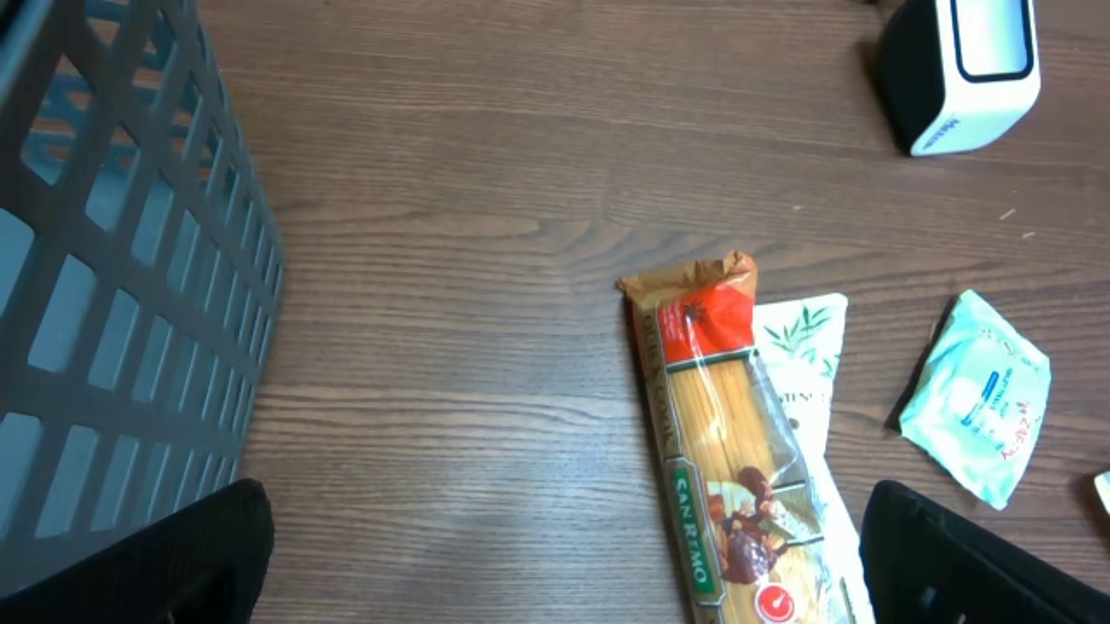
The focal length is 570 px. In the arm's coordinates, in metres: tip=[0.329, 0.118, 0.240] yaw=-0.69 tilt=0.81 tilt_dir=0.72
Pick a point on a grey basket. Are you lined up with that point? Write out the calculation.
Grey basket: at (125, 259)
Where the gripper would land if it went straight down: (485, 510)
Gap right in the image ≈ -0.115 m
Gap up in the image ≈ 0.067 m
Image right, in the arm's axes = (cos(yaw), sin(yaw)) = (cos(-0.69), sin(-0.69)) = (0.771, -0.637)
Image up, in the arm's axes = (-sin(yaw), cos(yaw)) = (0.637, 0.771)
Move = gap right * image right + gap up * image up = -0.115 * (0.771, -0.637) + 0.067 * (0.637, 0.771) = (-0.046, 0.125) m
Target = tip + move = (0.329, 0.118) + (-0.046, 0.125) = (0.283, 0.243) m
Distance to move = sqrt((-0.046)^2 + 0.125^2) = 0.133 m
Lined up (within 0.02 m)? 0.133 >= 0.02, so no
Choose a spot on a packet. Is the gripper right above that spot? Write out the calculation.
Packet: at (973, 415)
Where the gripper would land if it went straight down: (485, 510)
Gap right in the image ≈ 0.318 m
Gap up in the image ≈ 0.060 m
Image right, in the arm's axes = (cos(yaw), sin(yaw)) = (cos(-0.69), sin(-0.69)) = (0.771, -0.637)
Image up, in the arm's axes = (-sin(yaw), cos(yaw)) = (0.637, 0.771)
Move = gap right * image right + gap up * image up = 0.318 * (0.771, -0.637) + 0.060 * (0.637, 0.771) = (0.283, -0.156) m
Target = tip + move = (0.329, 0.118) + (0.283, -0.156) = (0.612, -0.038) m
Distance to move = sqrt(0.283^2 + (-0.156)^2) = 0.323 m
Lined up (within 0.02 m)? 0.323 >= 0.02, so no
